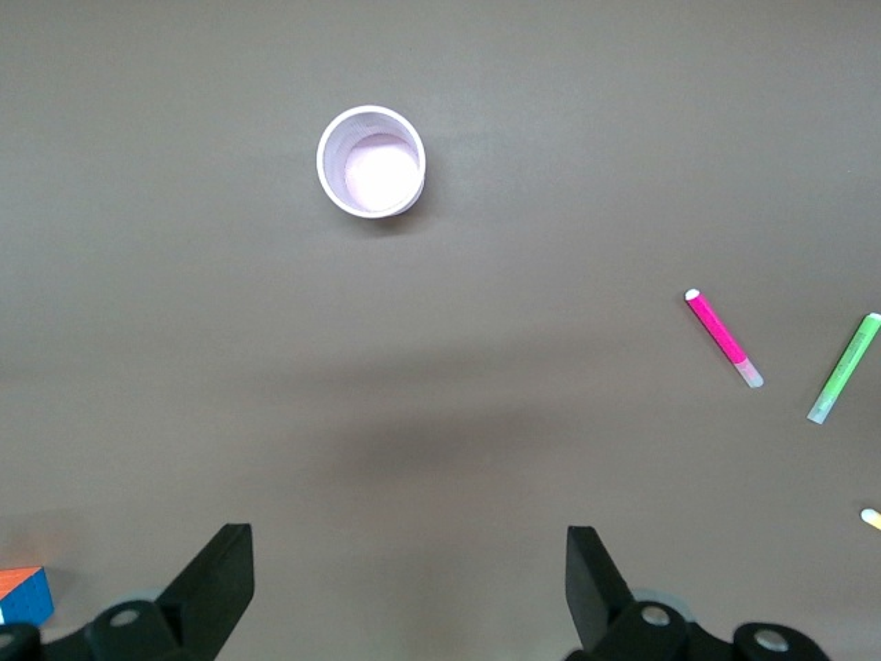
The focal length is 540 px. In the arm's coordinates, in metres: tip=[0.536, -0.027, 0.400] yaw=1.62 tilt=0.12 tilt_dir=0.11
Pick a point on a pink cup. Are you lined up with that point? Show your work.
Pink cup: pixel (369, 160)
Spot straight below the gripper: (432, 318)
Offset right in the picture ≈ -0.057 m
Offset up in the picture ≈ 0.158 m
Picture right, in the arm's axes = (cos(yaw), sin(yaw)) = (cos(1.62), sin(1.62)) = (-0.049, 0.999)
Picture up, in the arm's axes = (-sin(yaw), cos(yaw)) = (-0.999, -0.049)
Move = offset right × picture right + offset up × picture up = -0.057 × (-0.049, 0.999) + 0.158 × (-0.999, -0.049) = (-0.155, -0.065) m
Target = tip + move = (0.536, -0.027) + (-0.155, -0.065) = (0.381, -0.092) m
Distance to move = √((-0.155)² + (-0.065)²) = 0.168 m
Lined up (within 0.02 m)? 0.168 ≥ 0.02, so no
